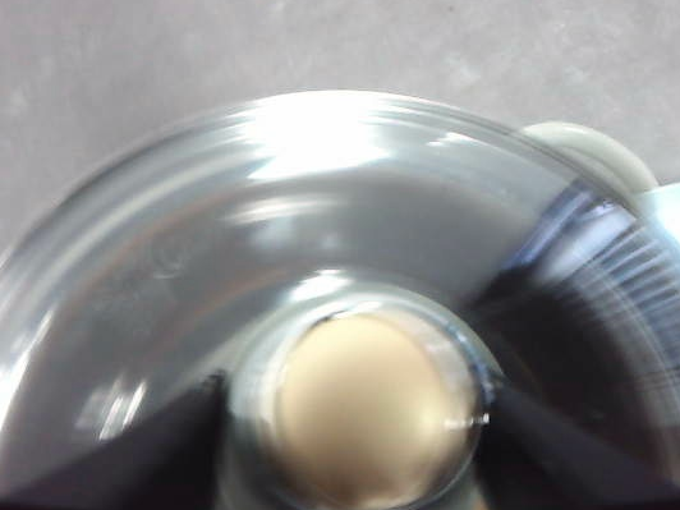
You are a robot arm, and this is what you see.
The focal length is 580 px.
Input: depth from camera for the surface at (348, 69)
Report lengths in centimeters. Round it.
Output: 39 cm or so.
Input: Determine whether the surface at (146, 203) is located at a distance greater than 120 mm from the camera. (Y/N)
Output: Y
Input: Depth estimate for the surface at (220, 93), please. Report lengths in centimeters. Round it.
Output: It's 38 cm away.
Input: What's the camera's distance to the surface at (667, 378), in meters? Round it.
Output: Its depth is about 0.18 m.
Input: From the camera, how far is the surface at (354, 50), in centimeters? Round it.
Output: I'd estimate 40 cm.
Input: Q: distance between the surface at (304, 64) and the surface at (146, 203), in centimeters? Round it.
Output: About 24 cm.
